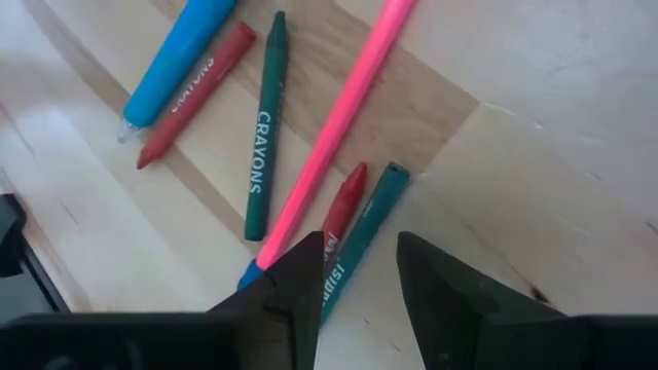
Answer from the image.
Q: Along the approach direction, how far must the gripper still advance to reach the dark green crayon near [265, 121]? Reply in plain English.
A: About 31 millimetres, forward only.
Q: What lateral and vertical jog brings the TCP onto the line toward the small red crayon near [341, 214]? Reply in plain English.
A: Approximately 6 millimetres to the left and 5 millimetres up.
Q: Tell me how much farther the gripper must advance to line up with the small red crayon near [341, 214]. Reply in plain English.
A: Still 11 millimetres.
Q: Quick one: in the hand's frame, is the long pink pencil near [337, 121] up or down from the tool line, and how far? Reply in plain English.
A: For the arm to point straight at the long pink pencil near [337, 121], its up/down shift in the gripper's own frame is 36 millimetres up.
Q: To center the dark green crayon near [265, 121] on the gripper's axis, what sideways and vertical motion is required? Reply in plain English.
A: The alignment correction needed for the dark green crayon near [265, 121] in the gripper frame is 35 millimetres to the left and 34 millimetres up.
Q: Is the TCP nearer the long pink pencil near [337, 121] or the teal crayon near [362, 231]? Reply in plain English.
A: The nearer one: the teal crayon.
